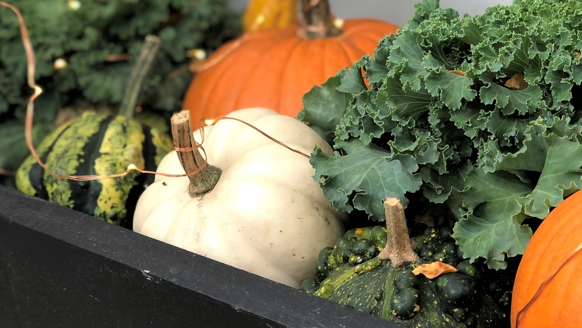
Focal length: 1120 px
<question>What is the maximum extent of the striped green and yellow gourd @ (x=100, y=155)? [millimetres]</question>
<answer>134 mm</answer>
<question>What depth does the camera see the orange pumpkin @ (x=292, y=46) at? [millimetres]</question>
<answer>868 mm</answer>
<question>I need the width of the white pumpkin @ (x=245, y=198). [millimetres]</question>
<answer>120 mm</answer>
